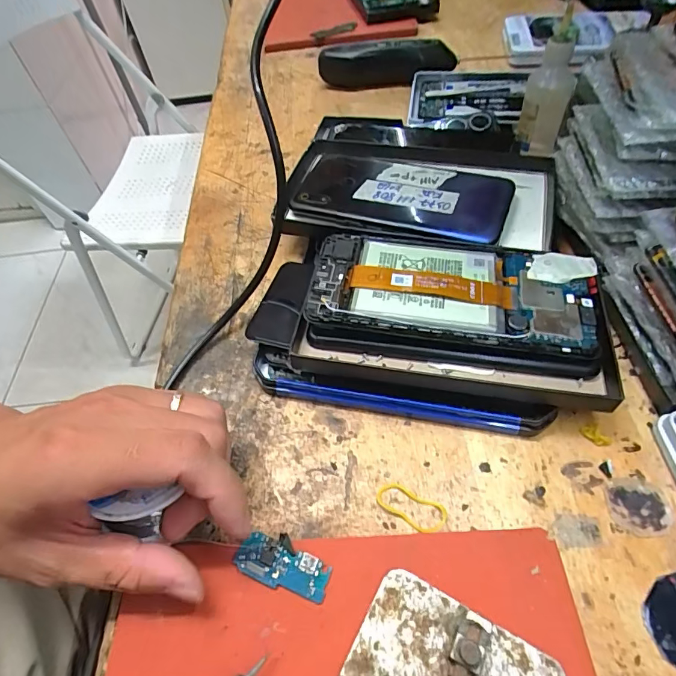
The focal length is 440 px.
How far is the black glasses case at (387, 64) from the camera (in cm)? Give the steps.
Endpoints: (318, 69), (456, 57)
Real size: about 14.8 cm
Size in the image = sqrt((456 - 318)^2 + (69 - 57)^2) = 139 px
Distance from the camera = focal length * real size / size in the image = 440 * 14.8 / 139 = 46.8 cm
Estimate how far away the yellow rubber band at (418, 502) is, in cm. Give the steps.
Endpoints: (377, 492), (444, 525)
Real size: about 3.8 cm
Size in the image = sqrt((444 - 377)^2 + (525 - 492)^2) = 75 px
Distance from the camera = focal length * real size / size in the image = 440 * 3.8 / 75 = 22.3 cm
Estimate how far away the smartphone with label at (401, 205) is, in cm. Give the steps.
Endpoints: (301, 180), (509, 212)
Real size: about 15.3 cm
Size in the image = sqrt((509 - 301)^2 + (212 - 180)^2) = 210 px
Distance from the camera = focal length * real size / size in the image = 440 * 15.3 / 210 = 32.1 cm
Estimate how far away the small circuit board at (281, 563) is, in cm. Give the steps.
Endpoints: (237, 548), (329, 580)
Real size: about 4.6 cm
Size in the image = sqrt((329 - 237)^2 + (580 - 548)^2) = 97 px
Distance from the camera = focal length * real size / size in the image = 440 * 4.6 / 97 = 20.9 cm
